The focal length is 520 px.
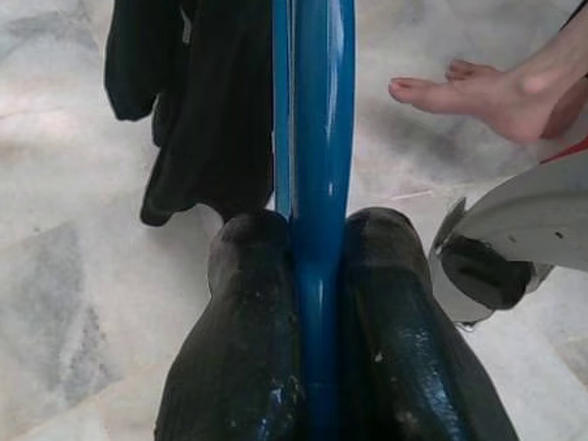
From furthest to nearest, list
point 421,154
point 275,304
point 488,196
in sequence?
point 421,154
point 488,196
point 275,304

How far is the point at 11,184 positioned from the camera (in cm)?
76.3

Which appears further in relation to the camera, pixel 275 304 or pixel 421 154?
pixel 421 154

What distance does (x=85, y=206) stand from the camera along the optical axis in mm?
773

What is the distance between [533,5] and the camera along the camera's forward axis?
1.077 m

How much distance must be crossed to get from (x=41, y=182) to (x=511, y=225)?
66.3cm

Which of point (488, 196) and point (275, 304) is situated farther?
point (488, 196)

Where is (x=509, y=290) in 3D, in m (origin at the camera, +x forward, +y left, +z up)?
(0.441, -0.177, -0.058)

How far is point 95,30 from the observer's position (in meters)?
0.849

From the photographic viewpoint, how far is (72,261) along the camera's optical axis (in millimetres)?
751

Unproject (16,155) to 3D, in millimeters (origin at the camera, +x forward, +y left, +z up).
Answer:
(775, 425, 98)

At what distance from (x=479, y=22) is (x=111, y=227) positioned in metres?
0.794

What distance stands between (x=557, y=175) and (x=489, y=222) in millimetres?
68

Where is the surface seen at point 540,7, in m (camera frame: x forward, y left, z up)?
(1.079, -0.498, 0.432)

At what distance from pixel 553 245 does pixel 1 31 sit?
859 millimetres

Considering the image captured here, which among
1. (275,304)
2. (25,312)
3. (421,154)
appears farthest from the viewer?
(421,154)

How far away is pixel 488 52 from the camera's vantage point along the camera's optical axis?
1025 mm

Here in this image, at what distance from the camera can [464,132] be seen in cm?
97.2

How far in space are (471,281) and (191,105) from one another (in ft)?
0.924

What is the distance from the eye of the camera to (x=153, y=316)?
75.2 cm

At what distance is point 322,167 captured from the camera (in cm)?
7.8

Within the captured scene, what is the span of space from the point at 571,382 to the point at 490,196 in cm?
73.6

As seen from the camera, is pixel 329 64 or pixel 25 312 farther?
pixel 25 312
